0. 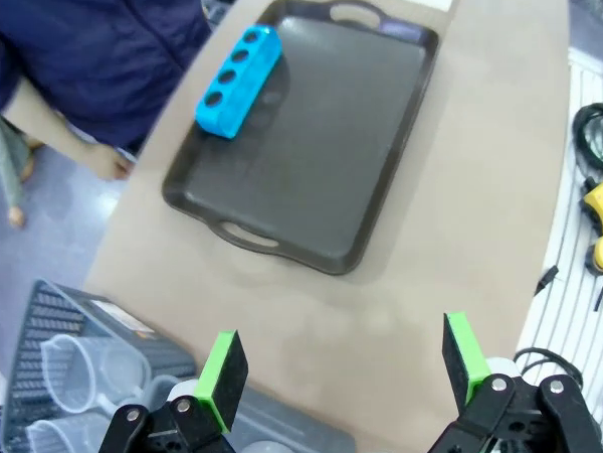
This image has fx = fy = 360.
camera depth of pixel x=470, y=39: 0.483 m.
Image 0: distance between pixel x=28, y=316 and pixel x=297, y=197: 0.397 m.
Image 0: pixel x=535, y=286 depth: 0.389 m.
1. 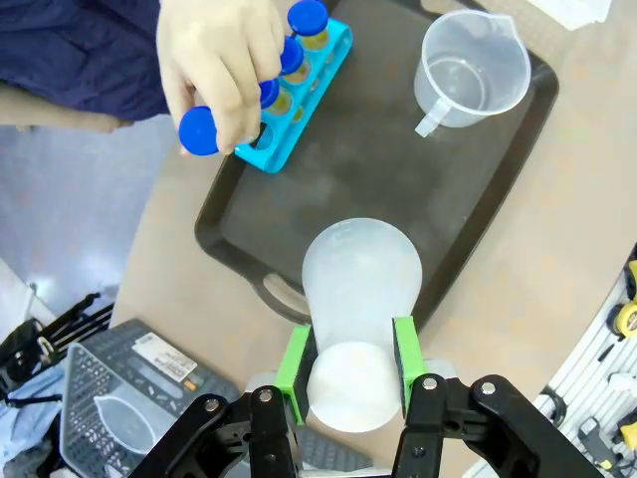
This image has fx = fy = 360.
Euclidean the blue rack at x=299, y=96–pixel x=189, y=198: 0.198 m.
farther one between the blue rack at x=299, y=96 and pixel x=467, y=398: The blue rack at x=299, y=96.
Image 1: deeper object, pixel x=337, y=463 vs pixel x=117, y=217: Pixel x=117, y=217.
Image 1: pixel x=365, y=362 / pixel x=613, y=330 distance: 0.635 m.
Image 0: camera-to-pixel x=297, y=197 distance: 0.467 m.
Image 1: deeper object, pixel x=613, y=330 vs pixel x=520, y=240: Pixel x=613, y=330.
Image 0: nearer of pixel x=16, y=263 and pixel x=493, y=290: Pixel x=493, y=290.
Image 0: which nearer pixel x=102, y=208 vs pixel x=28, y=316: Pixel x=28, y=316.
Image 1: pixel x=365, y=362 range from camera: 0.123 m.
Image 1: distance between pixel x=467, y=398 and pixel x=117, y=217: 1.697 m.
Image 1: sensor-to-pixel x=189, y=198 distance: 0.433 m.
